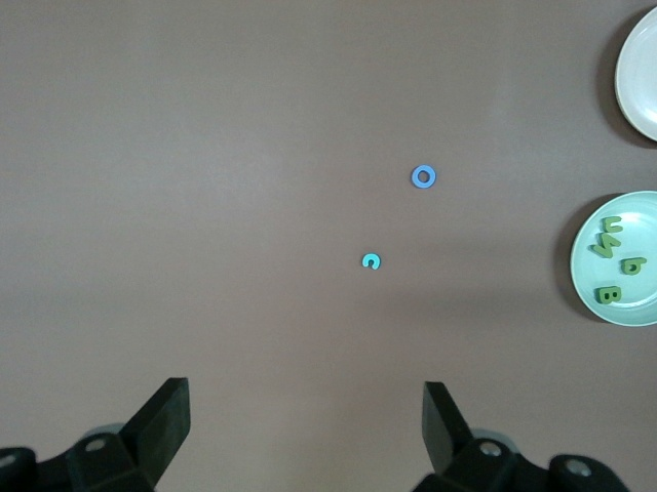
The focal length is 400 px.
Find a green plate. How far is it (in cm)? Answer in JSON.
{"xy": [614, 246], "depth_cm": 58.2}
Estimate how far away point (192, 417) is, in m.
0.635
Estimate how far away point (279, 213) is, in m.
0.592
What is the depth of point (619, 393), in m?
0.621
